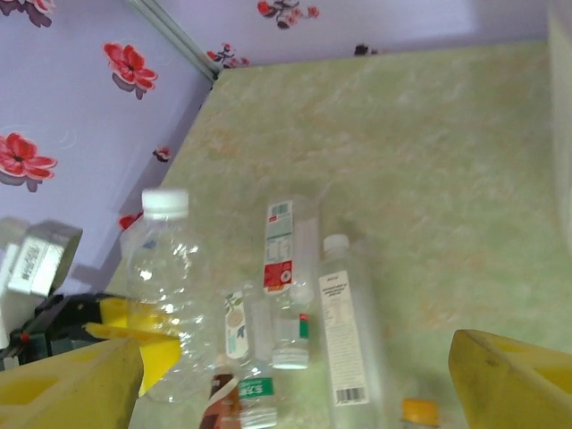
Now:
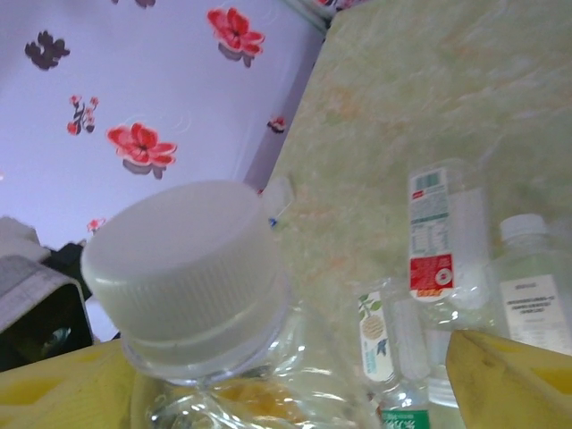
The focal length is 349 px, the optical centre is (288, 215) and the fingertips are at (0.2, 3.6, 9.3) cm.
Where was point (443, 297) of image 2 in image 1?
[285, 290]
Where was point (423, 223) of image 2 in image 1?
[275, 239]
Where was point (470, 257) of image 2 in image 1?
[304, 263]
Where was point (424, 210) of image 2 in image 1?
[276, 230]
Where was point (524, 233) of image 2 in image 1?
[335, 246]
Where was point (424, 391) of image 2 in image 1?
[269, 362]
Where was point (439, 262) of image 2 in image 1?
[283, 266]
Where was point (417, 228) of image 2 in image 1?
[271, 243]
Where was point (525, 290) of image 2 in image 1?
[332, 281]
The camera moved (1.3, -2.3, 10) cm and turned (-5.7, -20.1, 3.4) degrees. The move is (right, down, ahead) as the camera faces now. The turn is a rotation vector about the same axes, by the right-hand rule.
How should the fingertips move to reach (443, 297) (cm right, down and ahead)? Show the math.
Match in image 1: (285, 290)
Lens distortion: small
Corrected for the turn = (285, 290) rotated by (5.7, 20.1, -3.4) degrees = (415, 254)
Shift in y = 254 - 297 = -43 px
Pixels from centre = 254 - 215 = 39 px
Depth = (focal length * move down - pixels from centre * move ahead) / shift = (349 * (-2.3) - 39 * 10) / (-43) = (-802.7 - 390) / (-43) = -1192.7 / (-43) = 27.7 cm
Right of the camera = (x - centre x) * depth / focal length = (443 - 288) * 27.7 / 349 = 12.3 cm
Down from the camera = (y - centre y) * depth / focal length = (297 - 215) * 27.7 / 349 = 6.5 cm
Offset = (right, down, depth) - fingertips = (12.3, 6.5, 27.7) - (0.2, 3.6, 9.3) = (12.1, 2.9, 18.4) cm
Between the fingers? no
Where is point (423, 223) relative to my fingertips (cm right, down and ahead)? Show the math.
Match in image 1: (275, 239)
Lens distortion: small
Corrected for the turn = (275, 239) rotated by (5.7, 20.1, -3.4) degrees = (402, 201)
Shift in y = 201 - 223 = -22 px
Pixels from centre = 201 - 215 = -14 px
Depth = (focal length * move down - pixels from centre * move ahead) / shift = (349 * (-2.3) - (-14) * 10) / (-22) = (-802.7 - (-140)) / (-22) = -662.7 / (-22) = 30.1 cm
Right of the camera = (x - centre x) * depth / focal length = (423 - 288) * 30.1 / 349 = 11.6 cm
Down from the camera = (y - centre y) * depth / focal length = (223 - 215) * 30.1 / 349 = 0.7 cm
Offset = (right, down, depth) - fingertips = (11.6, 0.7, 30.1) - (0.2, 3.6, 9.3) = (11.4, -2.9, 20.8) cm
Between the fingers? no
